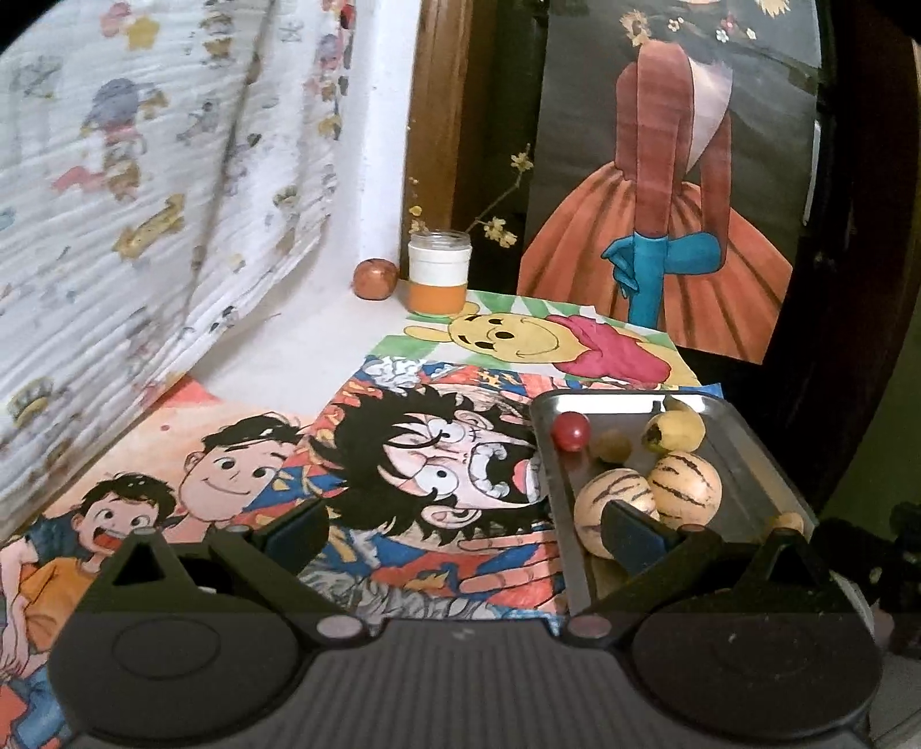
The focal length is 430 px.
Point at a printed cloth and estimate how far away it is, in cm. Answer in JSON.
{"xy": [144, 202], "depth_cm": 20.4}
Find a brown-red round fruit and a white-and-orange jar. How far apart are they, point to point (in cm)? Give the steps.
Brown-red round fruit: at (376, 278), depth ≈ 57.6 cm
White-and-orange jar: at (439, 271), depth ≈ 52.5 cm
Gap in the image plane ≈ 9.3 cm
Depth gap = 57.6 − 52.5 = 5.1 cm
Total distance = √(gap in the image plane² + depth gap²) = √(9.3² + 5.1²) = 10.6 cm
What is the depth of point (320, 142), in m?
0.398
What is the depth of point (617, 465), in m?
0.308
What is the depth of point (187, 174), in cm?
23.3
